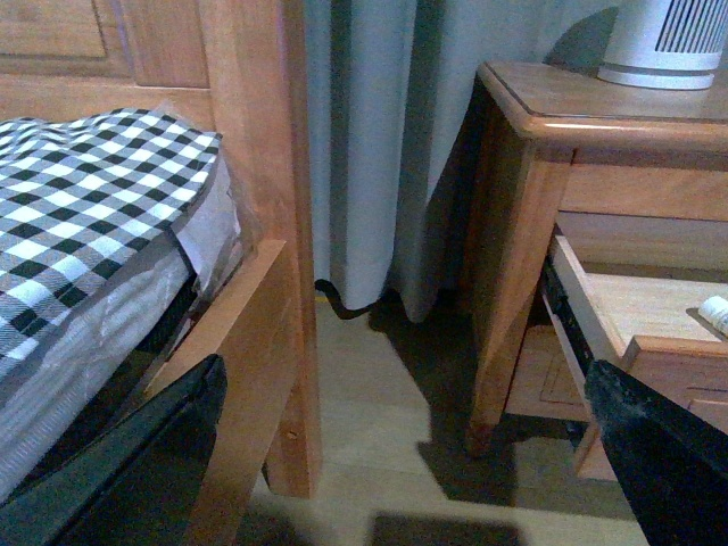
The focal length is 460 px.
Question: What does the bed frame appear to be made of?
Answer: The bed frame appears to be made of wood.

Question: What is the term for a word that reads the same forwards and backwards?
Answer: Such a word is called a palindrome.

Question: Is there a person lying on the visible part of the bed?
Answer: No, there is not.

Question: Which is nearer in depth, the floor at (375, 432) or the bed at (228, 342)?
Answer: The bed.

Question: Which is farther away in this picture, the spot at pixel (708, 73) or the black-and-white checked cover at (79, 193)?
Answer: The spot at pixel (708, 73).

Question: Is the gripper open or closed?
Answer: It is open.

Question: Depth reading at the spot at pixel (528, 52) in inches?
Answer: 27.5 in.

